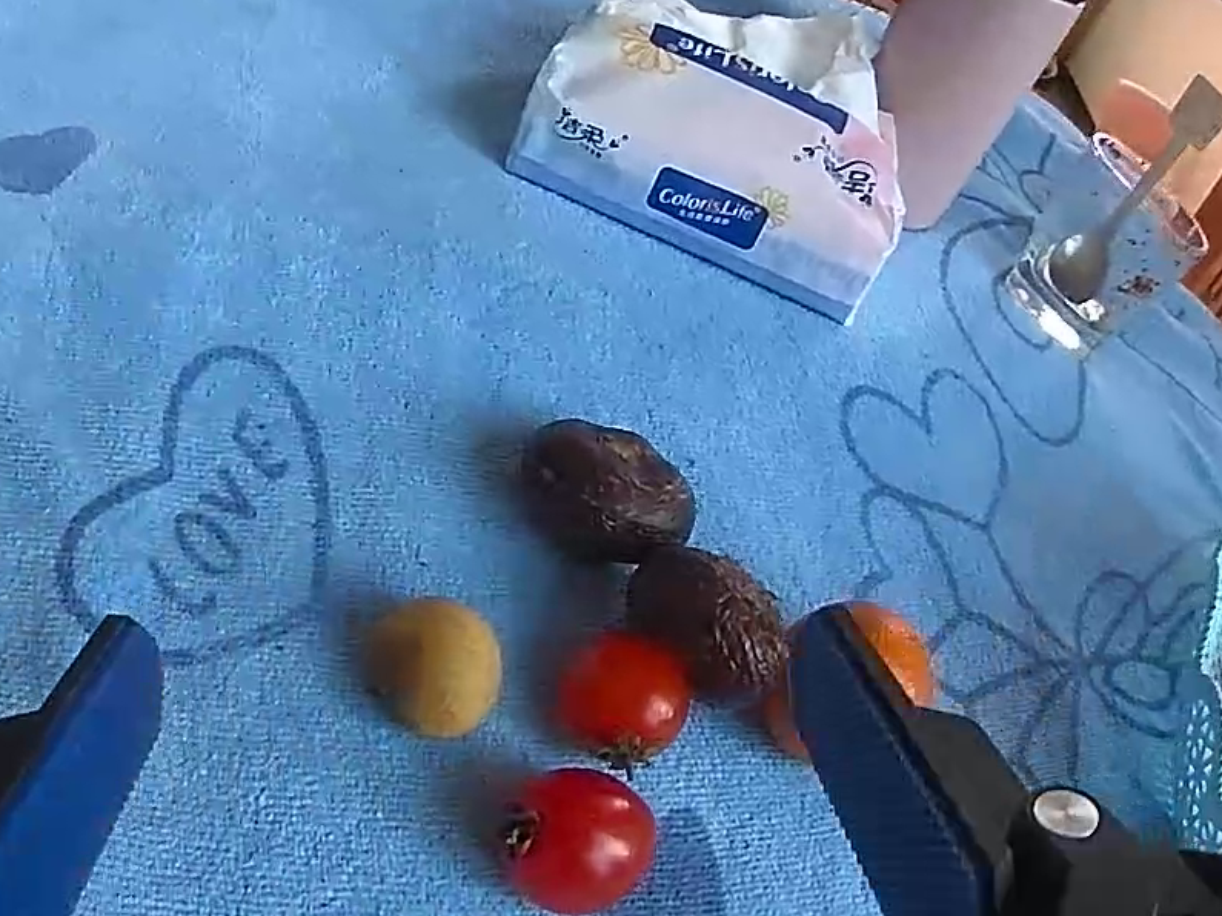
Check whether the small yellow fruit at column 428, row 655 measures more than 0.01 m from side to side.
yes
whats closer to the camera the tissue pack or the spoon
Weighing the tissue pack against the spoon for camera distance, the nearer is the tissue pack.
distance camera the small yellow fruit at column 428, row 655
Round it.
The distance between the lens and the small yellow fruit at column 428, row 655 is 0.17 m.
How far is it from the small yellow fruit at column 428, row 655 over to the spoon at column 1078, row 266? Round it.
Between the small yellow fruit at column 428, row 655 and the spoon at column 1078, row 266, the distance is 0.33 m.
